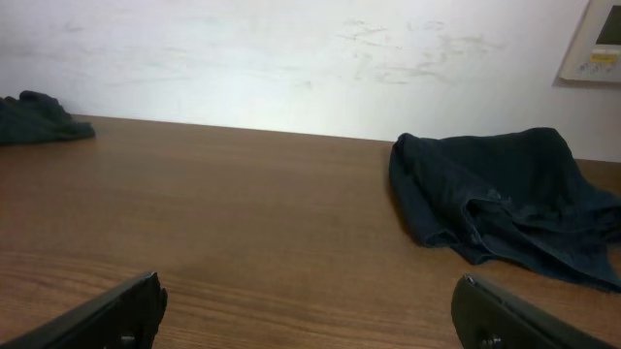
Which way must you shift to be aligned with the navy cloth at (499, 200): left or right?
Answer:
Right
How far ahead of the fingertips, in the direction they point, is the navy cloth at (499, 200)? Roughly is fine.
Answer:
Approximately 239 millimetres
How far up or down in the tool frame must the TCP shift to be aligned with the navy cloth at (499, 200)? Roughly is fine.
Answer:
103 millimetres down
